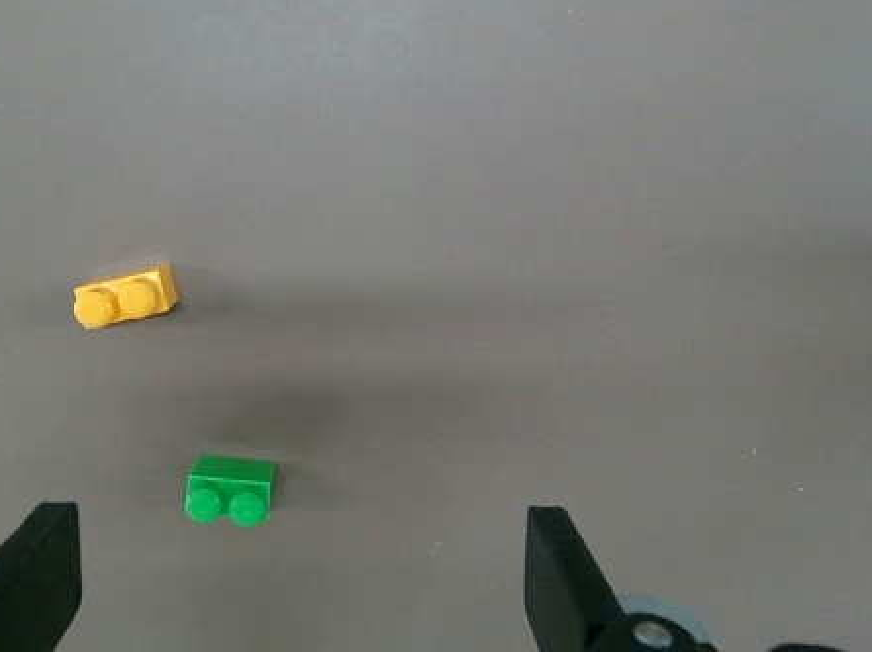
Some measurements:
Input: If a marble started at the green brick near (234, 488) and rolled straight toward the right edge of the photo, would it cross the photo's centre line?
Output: Yes
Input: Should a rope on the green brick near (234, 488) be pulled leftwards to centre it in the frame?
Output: No
